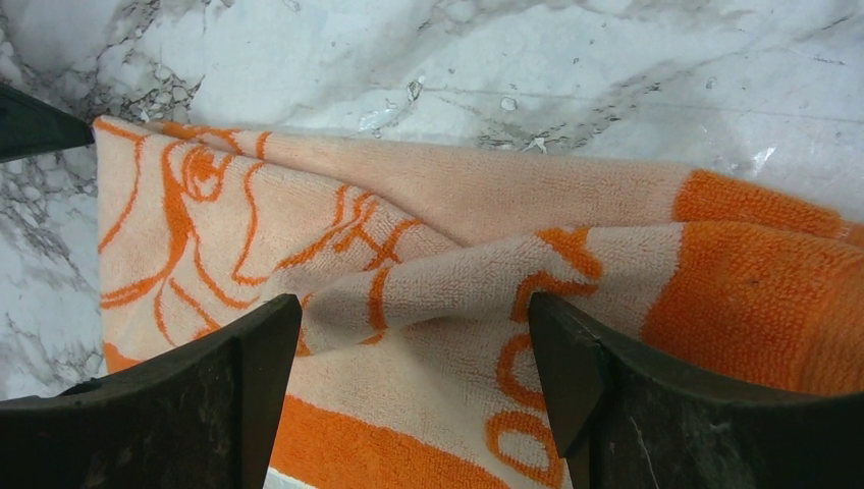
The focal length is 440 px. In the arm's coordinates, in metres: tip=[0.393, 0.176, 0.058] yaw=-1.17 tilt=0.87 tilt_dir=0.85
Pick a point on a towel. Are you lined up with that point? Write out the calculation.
Towel: at (412, 234)
Where the gripper would land if lowered vertically: (415, 302)
Error right in the image ≈ -0.011 m
Error up in the image ≈ 0.021 m
Image right, in the arm's axes = (cos(yaw), sin(yaw)) = (cos(-1.17), sin(-1.17)) = (0.390, -0.921)
Image up, in the arm's axes = (-sin(yaw), cos(yaw)) = (0.921, 0.390)
Move = error right * image right + error up * image up = -0.011 * (0.390, -0.921) + 0.021 * (0.921, 0.390) = (0.015, 0.018) m
Target = tip + move = (0.393, 0.176) + (0.015, 0.018) = (0.408, 0.194) m
Length of the move = sqrt(0.015^2 + 0.018^2) = 0.023 m
Lined up (within 0.02 m)? 0.023 >= 0.02, so no
